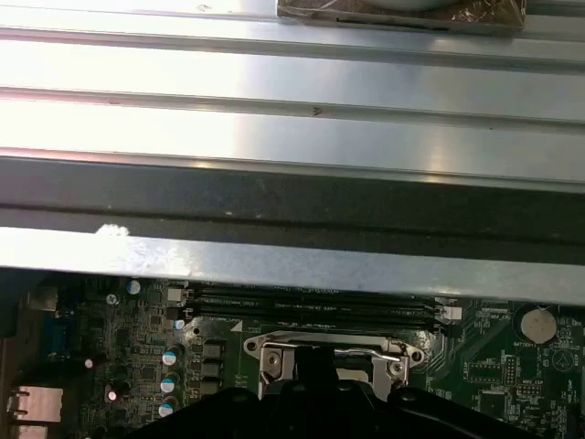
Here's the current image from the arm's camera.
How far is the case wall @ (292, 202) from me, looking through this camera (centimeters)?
5.9 centimeters.

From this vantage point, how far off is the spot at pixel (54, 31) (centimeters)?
23.6 centimeters.

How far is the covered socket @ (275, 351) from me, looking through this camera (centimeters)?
20.2 centimeters.

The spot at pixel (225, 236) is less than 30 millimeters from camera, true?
No.

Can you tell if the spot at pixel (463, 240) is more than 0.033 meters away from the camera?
Yes.

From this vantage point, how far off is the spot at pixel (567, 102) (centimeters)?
23.6 centimeters.

